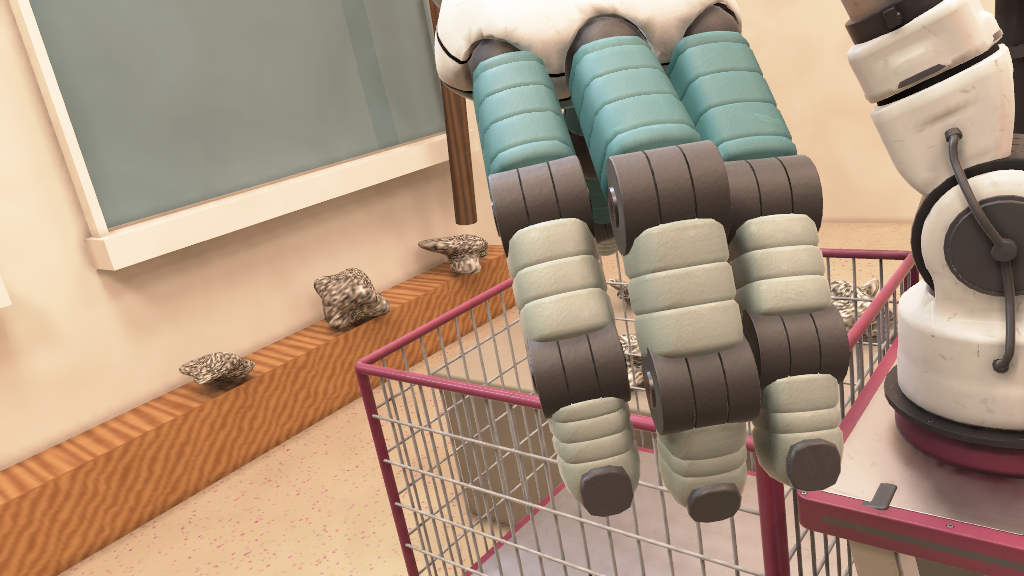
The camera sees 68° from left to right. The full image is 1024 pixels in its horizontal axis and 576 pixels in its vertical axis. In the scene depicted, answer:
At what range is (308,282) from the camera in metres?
3.167

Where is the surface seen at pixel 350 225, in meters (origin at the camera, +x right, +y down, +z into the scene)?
(-0.700, -0.271, 3.317)

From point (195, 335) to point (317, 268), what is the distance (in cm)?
58.5

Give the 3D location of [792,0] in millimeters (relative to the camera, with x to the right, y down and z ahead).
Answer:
(1453, -1490, 3965)

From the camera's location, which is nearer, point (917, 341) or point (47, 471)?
point (917, 341)

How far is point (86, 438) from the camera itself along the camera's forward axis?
2.464m

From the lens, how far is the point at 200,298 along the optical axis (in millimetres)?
2806

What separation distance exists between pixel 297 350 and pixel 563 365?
2.927 metres

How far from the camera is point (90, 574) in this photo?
2225 mm

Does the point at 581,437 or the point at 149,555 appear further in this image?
the point at 149,555

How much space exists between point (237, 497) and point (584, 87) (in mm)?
2630

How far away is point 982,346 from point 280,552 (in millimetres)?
2013

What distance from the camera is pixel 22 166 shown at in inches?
92.00

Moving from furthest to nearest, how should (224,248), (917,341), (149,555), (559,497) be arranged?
(224,248) > (149,555) > (559,497) > (917,341)

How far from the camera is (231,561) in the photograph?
7.095ft

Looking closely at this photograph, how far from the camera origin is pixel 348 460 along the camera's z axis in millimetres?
2606

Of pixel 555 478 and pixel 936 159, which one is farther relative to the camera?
pixel 555 478

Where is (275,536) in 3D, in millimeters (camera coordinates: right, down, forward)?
(-694, 729, 2244)

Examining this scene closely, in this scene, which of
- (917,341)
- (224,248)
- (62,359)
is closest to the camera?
(917,341)

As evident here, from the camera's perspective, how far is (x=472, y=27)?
0.158 metres

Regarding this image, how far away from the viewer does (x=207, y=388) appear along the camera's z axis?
2700 millimetres

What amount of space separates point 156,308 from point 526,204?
2.849 metres

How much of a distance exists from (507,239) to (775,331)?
0.045 m
